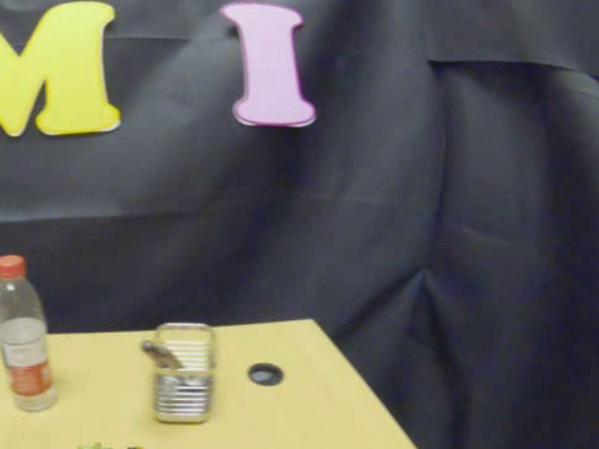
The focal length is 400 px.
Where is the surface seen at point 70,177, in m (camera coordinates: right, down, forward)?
(-0.398, -0.110, 0.620)

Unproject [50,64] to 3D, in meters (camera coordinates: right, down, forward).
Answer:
(-0.400, -0.359, 0.561)

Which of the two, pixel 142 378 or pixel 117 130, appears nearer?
pixel 142 378

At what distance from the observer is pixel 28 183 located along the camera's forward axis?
58.6cm

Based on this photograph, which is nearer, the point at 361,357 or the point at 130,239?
the point at 130,239

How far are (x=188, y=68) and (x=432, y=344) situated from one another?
86.4 cm

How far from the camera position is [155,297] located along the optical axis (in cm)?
74.5

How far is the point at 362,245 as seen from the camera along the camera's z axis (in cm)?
91.8

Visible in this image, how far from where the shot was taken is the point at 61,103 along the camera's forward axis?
23.15 inches

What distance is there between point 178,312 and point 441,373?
0.652 meters

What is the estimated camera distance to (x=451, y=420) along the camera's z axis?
784 millimetres

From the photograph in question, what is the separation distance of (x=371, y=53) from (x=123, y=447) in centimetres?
94.6

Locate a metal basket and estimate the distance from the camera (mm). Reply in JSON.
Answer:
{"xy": [184, 374], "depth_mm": 429}

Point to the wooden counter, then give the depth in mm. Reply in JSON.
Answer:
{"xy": [314, 447], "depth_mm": 403}

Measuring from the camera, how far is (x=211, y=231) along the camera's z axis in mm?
768

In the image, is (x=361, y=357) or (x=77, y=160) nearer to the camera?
(x=77, y=160)

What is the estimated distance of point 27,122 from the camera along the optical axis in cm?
56.5

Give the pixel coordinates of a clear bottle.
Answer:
(23, 335)

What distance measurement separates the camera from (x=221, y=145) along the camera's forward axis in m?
0.733

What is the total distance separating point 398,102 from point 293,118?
273mm
